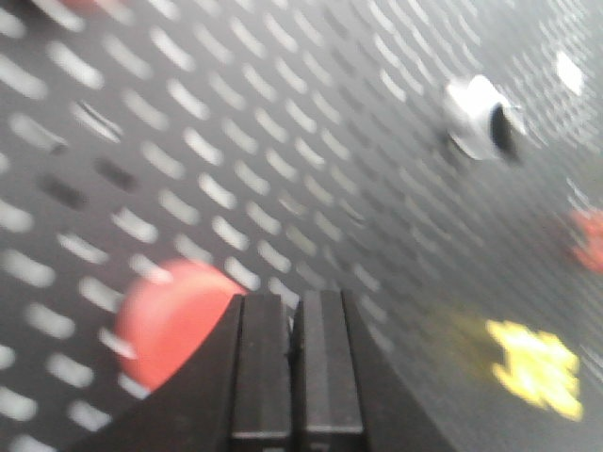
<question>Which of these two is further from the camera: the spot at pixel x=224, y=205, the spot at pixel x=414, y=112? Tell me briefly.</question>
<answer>Looks like the spot at pixel x=414, y=112.</answer>
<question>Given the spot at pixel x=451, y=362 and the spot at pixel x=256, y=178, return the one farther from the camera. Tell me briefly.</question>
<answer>The spot at pixel x=451, y=362, by depth.</answer>
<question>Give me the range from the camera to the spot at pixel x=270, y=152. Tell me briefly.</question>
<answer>Somewhere near 186 millimeters.</answer>
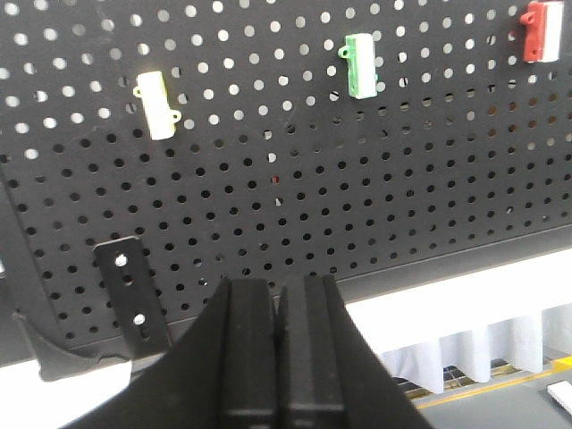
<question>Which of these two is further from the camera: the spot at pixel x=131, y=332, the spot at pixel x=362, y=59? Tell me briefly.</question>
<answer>Looks like the spot at pixel x=131, y=332.</answer>
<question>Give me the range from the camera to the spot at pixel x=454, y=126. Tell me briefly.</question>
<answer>Somewhere near 309 millimeters.</answer>
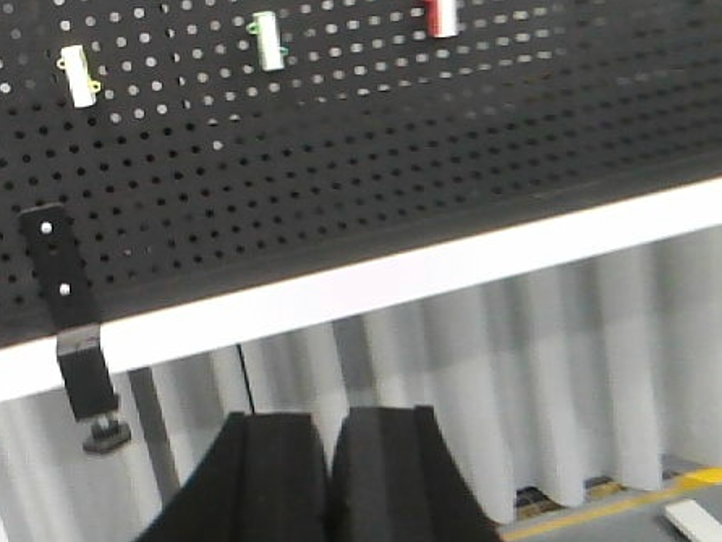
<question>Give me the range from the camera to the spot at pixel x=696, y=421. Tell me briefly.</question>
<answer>Somewhere near 1620 millimeters.</answer>
